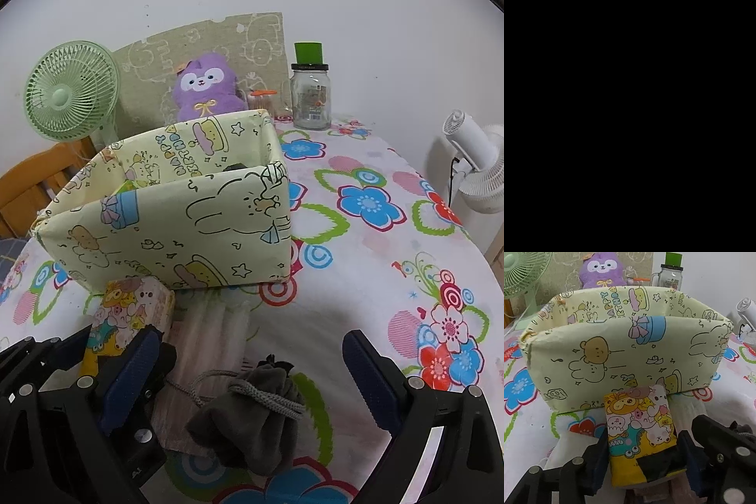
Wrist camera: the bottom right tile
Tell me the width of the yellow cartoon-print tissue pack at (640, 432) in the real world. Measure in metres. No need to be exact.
0.05 m.
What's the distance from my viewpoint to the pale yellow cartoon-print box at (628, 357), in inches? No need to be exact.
5 in.
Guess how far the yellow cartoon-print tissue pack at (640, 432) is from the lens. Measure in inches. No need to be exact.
4 in.
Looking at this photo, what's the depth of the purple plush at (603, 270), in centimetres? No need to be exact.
33 cm.
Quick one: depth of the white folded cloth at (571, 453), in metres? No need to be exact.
0.11 m.
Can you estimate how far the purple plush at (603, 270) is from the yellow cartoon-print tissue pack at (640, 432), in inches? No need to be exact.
18 in.
